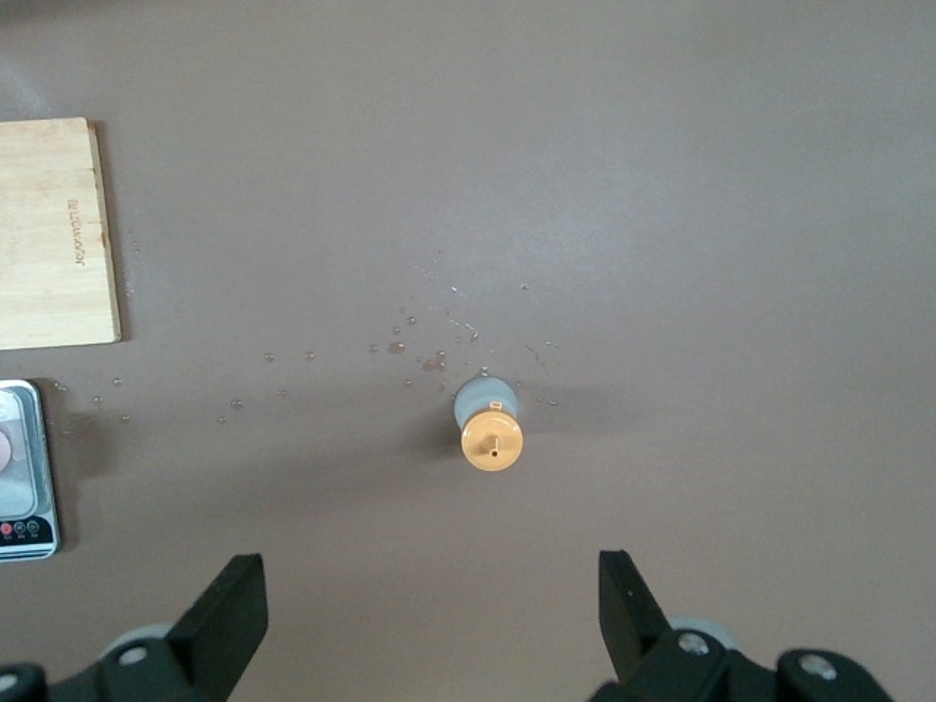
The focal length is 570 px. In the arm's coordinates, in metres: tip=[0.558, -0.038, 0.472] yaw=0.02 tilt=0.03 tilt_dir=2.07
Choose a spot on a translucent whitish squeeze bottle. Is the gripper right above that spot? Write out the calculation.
Translucent whitish squeeze bottle: at (486, 401)
Going straight down, the gripper lands at: (464, 369)
Error right in the image ≈ 0.022 m
Error up in the image ≈ -0.017 m
Image right, in the arm's axes = (cos(yaw), sin(yaw)) = (cos(0.02), sin(0.02)) = (1.000, 0.020)
Image up, in the arm's axes = (-sin(yaw), cos(yaw)) = (-0.020, 1.000)
Move = error right · image right + error up · image up = 0.022 · (1.000, 0.020) + (-0.017) · (-0.020, 1.000) = (0.022, -0.017) m
New position = tip + move = (0.558, -0.038) + (0.022, -0.017) = (0.580, -0.055) m
Length of the move = √(0.022² + (-0.017)²) = 0.028 m
Lined up (within 0.02 m)? 0.028 ≥ 0.02, so no
